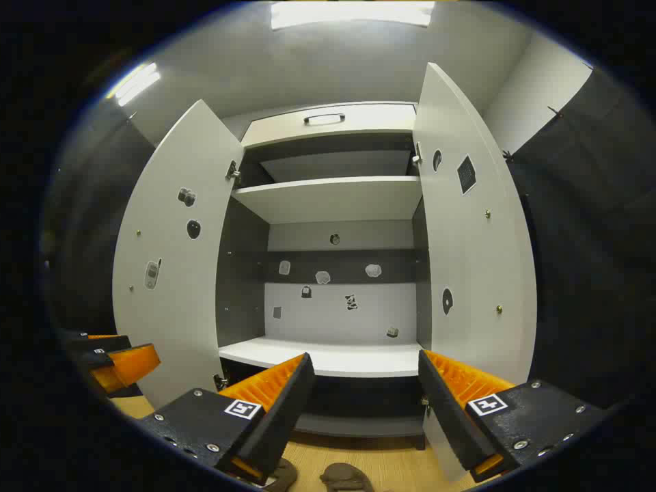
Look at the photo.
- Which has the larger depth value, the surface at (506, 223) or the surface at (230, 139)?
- the surface at (230, 139)
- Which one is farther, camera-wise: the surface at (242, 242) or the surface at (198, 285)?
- the surface at (242, 242)
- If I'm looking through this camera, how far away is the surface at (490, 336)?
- 5.6 inches
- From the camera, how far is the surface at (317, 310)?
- 26.4 inches
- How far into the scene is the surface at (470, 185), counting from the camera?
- 7.9 inches
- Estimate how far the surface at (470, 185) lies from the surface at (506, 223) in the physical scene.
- 3.4 inches
